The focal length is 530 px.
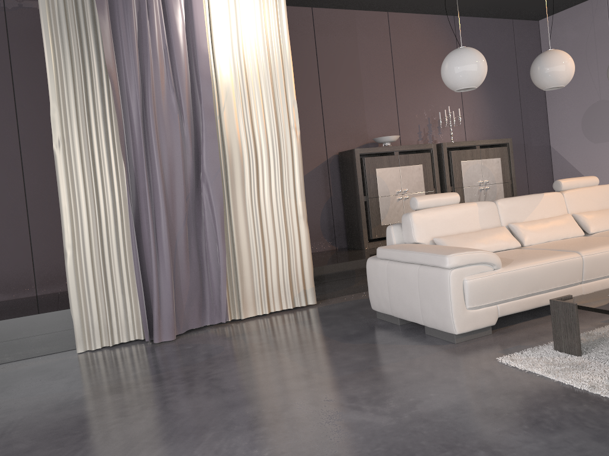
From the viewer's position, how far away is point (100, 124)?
150 inches

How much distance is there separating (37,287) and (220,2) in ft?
9.58

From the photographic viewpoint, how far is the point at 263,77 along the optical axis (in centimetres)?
434

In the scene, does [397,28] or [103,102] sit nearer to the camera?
[103,102]

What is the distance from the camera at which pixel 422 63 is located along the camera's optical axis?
6437 millimetres

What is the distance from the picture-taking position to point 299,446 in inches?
79.6

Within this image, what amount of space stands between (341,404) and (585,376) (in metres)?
1.11

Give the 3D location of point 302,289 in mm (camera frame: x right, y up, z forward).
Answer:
(-17, -735, 4423)

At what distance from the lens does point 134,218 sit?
381 centimetres

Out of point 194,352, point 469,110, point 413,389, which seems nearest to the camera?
point 413,389

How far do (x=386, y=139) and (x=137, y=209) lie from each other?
3.01 meters

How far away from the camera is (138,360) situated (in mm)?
3399

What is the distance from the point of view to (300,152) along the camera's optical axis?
14.6 ft

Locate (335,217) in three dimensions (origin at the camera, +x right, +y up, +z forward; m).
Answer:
(0.34, -0.17, 5.89)

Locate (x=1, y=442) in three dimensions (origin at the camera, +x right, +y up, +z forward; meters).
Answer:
(-1.35, -1.07, 2.34)

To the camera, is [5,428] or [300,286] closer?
[5,428]

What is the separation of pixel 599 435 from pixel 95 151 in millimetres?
3409

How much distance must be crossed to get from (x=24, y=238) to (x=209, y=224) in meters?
1.84

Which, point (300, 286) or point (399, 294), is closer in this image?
point (399, 294)

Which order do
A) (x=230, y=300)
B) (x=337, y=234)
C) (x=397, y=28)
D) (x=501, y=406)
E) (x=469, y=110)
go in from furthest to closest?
(x=469, y=110), (x=397, y=28), (x=337, y=234), (x=230, y=300), (x=501, y=406)

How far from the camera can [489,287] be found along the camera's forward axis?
311 cm

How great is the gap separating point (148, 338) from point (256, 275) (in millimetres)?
954

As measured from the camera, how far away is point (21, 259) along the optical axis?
181 inches
